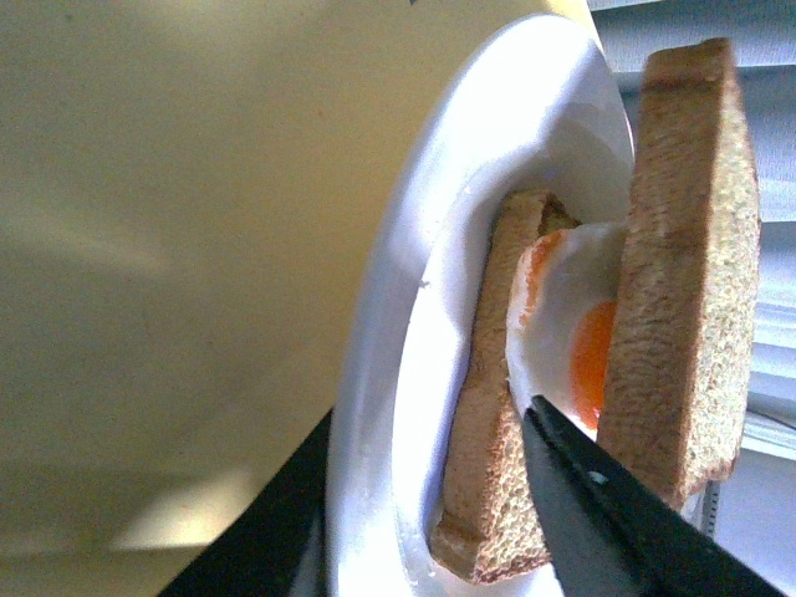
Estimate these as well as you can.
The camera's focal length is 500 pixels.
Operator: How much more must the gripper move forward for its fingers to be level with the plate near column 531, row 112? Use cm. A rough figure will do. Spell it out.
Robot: Six centimetres
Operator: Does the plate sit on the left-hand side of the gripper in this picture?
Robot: No
